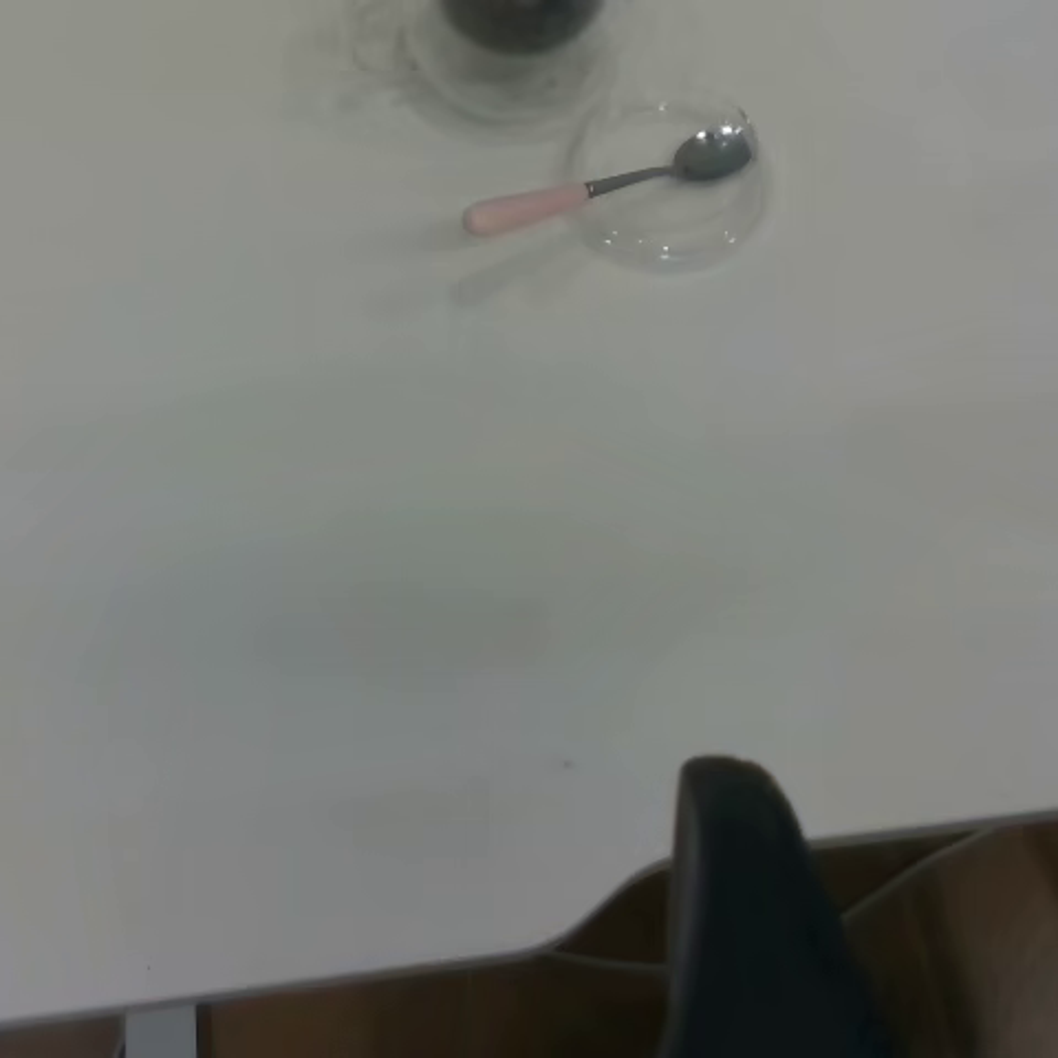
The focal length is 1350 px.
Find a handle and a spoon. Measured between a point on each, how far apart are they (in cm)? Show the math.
Handle: pixel (503, 214), depth ~ 56.7 cm
Spoon: pixel (719, 153), depth ~ 58.3 cm
Offset in the image plane ~ 9.8 cm
Depth offset = 58.3 - 56.7 = 1.6 cm
Total distance = sqrt(offset in the image plane**2 + depth offset**2) = sqrt(9.8**2 + 1.6**2) = 9.9 cm
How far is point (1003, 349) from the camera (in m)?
0.54
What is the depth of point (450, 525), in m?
0.52
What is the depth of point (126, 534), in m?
0.52
